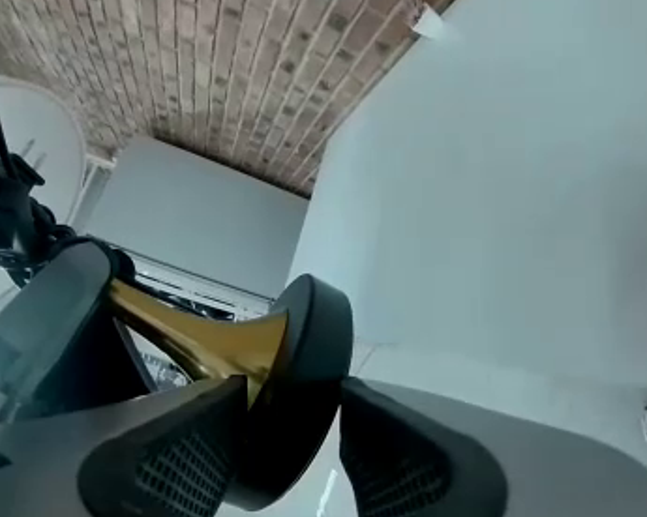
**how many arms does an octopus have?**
An octopus has eight arms.

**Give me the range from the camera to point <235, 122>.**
Close to 950mm.

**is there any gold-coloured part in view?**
Yes, there's a shiny gold-coloured piece near the gripper.

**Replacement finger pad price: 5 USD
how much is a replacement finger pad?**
A replacement finger pad costs 5 USD.

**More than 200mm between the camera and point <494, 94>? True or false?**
True.

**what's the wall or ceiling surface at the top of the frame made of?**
Brown and tan brick

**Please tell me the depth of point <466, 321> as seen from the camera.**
Looks like 280mm.

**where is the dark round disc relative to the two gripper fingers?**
Between the fingertips

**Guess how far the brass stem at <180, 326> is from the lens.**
The depth is 122mm.

